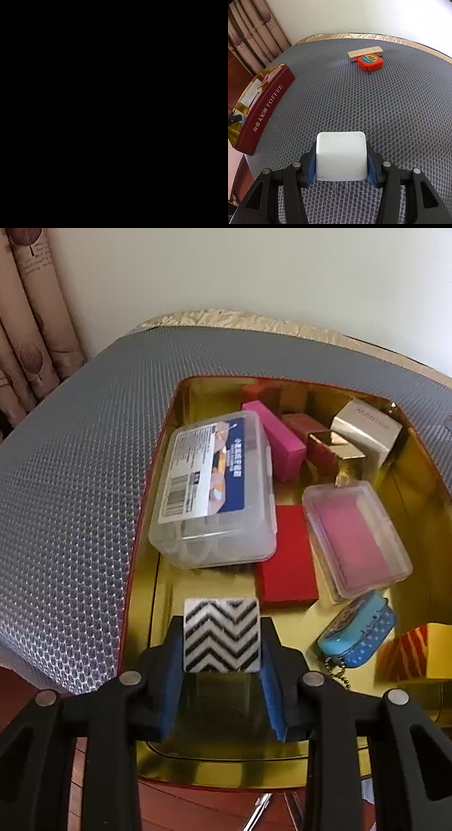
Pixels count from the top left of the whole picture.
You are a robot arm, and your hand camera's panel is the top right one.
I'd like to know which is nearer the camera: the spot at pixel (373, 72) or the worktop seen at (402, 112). worktop seen at (402, 112)
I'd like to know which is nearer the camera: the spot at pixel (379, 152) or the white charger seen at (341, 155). white charger seen at (341, 155)
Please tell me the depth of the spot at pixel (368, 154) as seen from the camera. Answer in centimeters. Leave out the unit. 8.7
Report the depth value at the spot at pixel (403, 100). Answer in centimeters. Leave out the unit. 15.1
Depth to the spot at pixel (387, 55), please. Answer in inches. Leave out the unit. 8.9
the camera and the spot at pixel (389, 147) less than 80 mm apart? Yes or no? no
